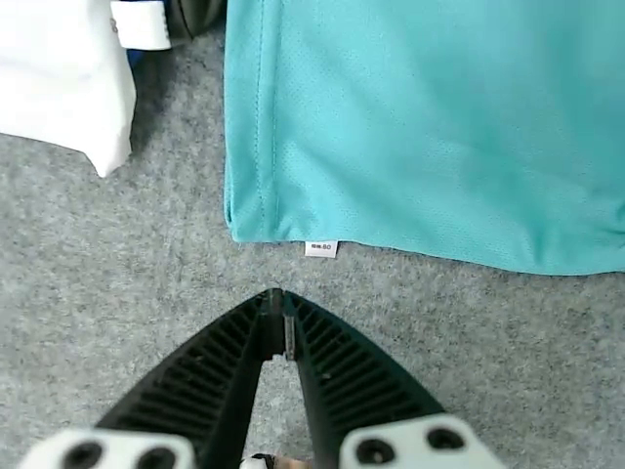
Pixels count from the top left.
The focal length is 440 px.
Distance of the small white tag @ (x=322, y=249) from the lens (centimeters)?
Roughly 20.0 cm.
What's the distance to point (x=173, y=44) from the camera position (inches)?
Roughly 6.3 in.
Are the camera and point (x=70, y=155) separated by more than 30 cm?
No.
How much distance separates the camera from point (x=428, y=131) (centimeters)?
Roughly 18.1 cm.
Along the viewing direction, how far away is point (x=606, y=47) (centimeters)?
Roughly 16.9 cm.
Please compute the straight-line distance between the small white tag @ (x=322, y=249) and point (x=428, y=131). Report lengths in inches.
Roughly 2.6 in.
